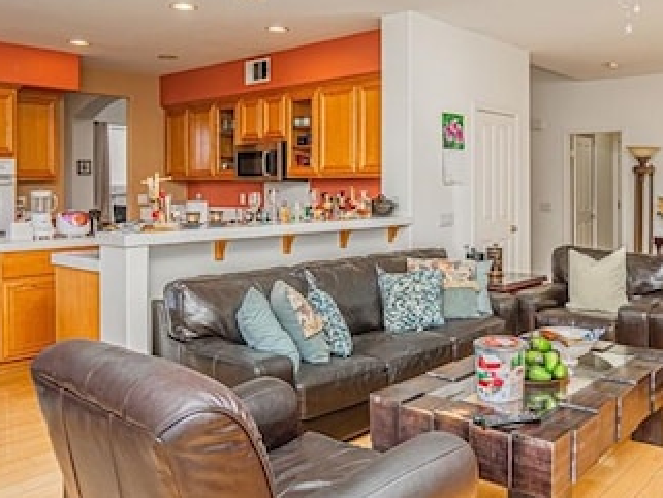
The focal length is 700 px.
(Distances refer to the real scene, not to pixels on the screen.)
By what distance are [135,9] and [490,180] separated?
10.3 ft

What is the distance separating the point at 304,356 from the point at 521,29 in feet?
11.8

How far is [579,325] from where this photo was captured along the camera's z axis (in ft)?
14.3

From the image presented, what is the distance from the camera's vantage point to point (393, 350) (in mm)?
3728

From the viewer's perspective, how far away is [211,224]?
17.2 feet

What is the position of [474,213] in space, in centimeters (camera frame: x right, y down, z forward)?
(124, -30, 588)

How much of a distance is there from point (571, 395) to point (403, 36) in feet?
11.2

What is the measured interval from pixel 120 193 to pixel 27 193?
2.17 meters

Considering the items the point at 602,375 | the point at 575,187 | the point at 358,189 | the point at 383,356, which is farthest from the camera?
the point at 575,187

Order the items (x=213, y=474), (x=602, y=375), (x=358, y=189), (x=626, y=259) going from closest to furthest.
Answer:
(x=213, y=474) < (x=602, y=375) < (x=626, y=259) < (x=358, y=189)

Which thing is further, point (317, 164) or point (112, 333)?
point (317, 164)

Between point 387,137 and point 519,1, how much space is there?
145 centimetres

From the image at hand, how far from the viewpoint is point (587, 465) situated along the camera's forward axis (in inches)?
95.2

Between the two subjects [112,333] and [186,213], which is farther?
[186,213]

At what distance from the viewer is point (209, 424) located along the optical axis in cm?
141

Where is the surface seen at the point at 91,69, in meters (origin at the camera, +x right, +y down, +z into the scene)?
(-2.50, -1.94, 8.00)

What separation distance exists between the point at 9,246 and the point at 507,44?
4.32m

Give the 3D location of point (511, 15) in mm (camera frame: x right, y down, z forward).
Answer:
(1380, -1791, 5142)

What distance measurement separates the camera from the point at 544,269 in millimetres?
8860

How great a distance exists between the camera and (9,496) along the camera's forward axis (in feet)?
10.7

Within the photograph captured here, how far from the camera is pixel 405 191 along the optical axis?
537 cm

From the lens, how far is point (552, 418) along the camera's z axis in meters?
2.46
